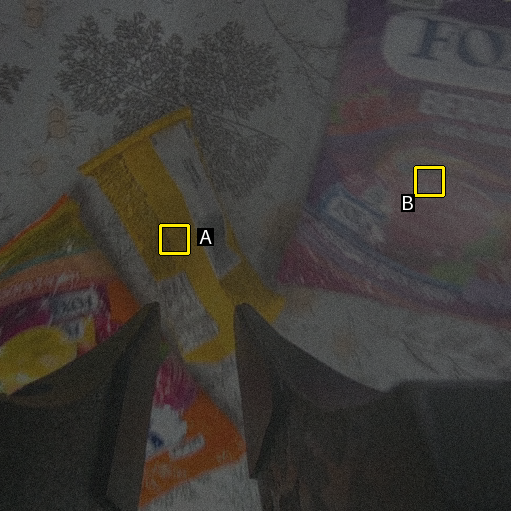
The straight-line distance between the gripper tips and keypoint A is 7.3 cm.
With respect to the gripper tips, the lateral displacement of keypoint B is 10.9 cm to the right.
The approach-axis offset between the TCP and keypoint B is 7.2 cm.
